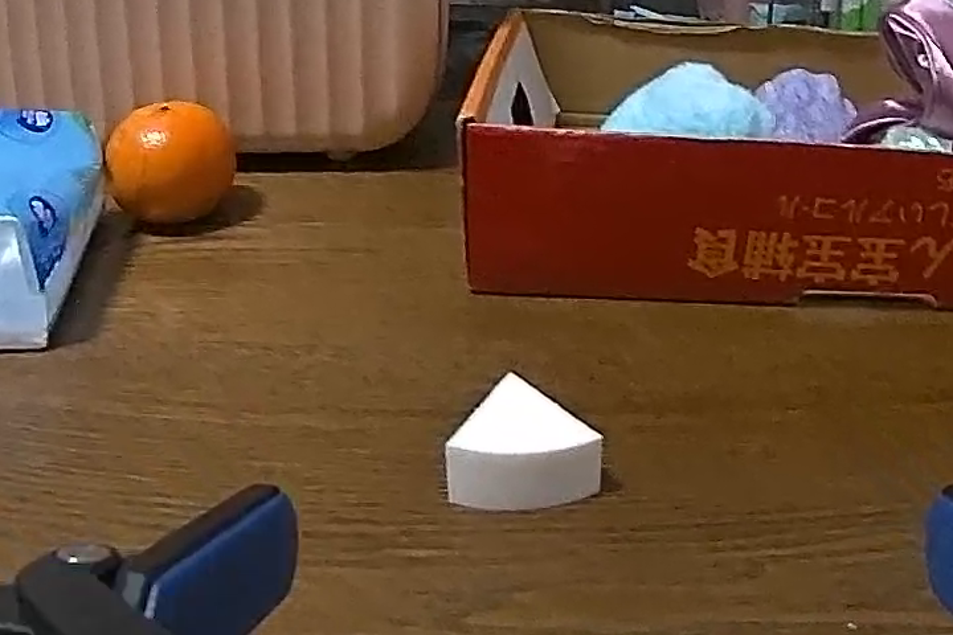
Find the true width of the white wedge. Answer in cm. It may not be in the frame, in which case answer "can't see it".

4.4 centimeters

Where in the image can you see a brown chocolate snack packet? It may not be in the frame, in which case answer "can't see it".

can't see it

